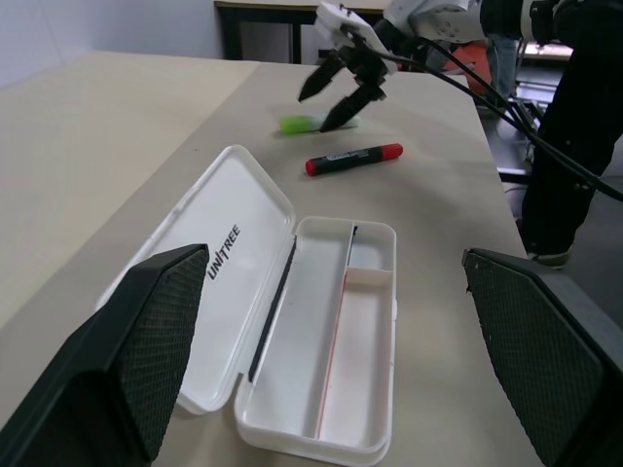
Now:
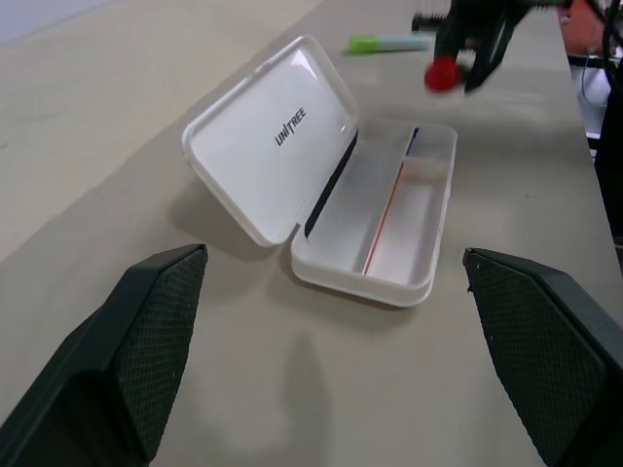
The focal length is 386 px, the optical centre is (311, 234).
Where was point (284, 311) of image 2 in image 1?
out of view
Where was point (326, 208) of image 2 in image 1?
[270, 337]
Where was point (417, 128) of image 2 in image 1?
[355, 227]
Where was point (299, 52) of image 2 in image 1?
[227, 162]
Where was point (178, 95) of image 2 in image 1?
[97, 195]
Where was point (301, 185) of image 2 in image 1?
[240, 319]
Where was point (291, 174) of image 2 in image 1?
[228, 310]
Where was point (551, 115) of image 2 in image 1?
[480, 197]
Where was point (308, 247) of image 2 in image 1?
[253, 395]
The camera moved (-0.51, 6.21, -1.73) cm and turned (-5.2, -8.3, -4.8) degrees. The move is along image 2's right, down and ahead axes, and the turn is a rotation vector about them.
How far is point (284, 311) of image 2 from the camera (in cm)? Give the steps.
Same point in image 1: out of view, so can't triangulate
Depth ≈ 21.7 cm
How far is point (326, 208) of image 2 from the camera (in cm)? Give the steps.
Same point in image 1: (270, 337)
Lens distortion: small
Corrected for the turn = (270, 337) rotated by (5.2, 8.3, 4.8) degrees = (319, 298)
Disparity in y = 298 − 208 = 90 px
Pixels from centre = 298 − 234 = 64 px
Depth = (focal length × move down − pixels from centre × move ahead) ÷ disparity = (386 × 6.21 − 64 × (-1.73)) ÷ 90 = (2397.06 − (-110.72)) ÷ 90 = 2507.78 ÷ 90 = 27.9 cm
